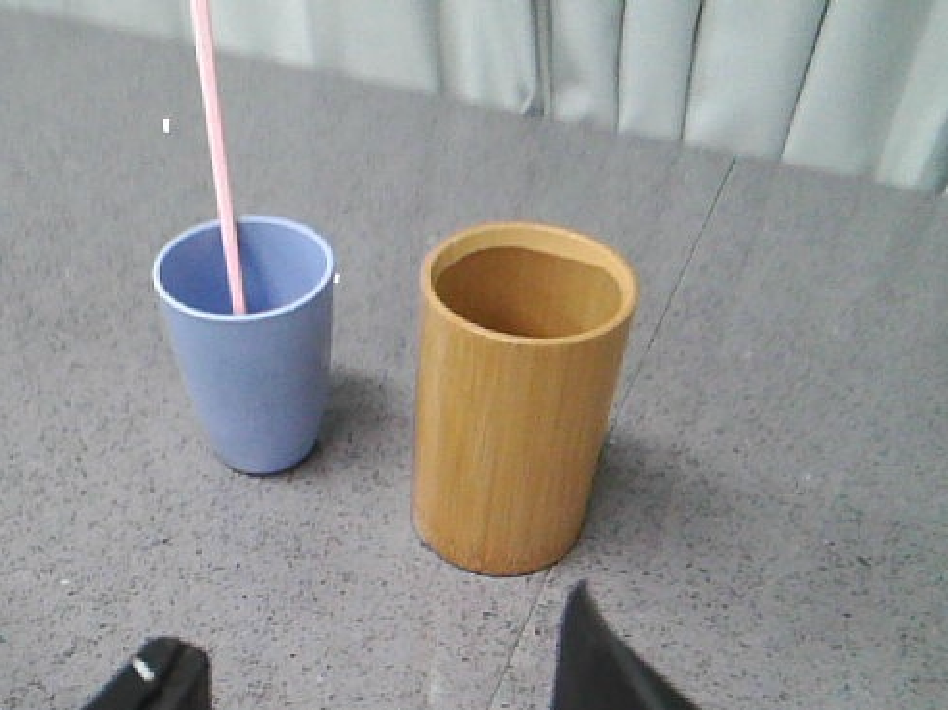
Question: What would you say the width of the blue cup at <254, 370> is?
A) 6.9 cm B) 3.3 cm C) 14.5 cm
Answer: A

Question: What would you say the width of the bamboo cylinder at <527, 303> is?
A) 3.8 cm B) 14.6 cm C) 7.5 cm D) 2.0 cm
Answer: C

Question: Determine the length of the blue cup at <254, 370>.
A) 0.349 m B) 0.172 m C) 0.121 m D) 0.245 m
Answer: C

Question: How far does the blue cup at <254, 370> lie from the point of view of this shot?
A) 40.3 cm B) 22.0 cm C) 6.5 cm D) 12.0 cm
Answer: A

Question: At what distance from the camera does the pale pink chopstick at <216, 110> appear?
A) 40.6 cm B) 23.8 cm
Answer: A

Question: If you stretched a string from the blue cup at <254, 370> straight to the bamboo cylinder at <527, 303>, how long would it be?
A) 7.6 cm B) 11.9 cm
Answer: B

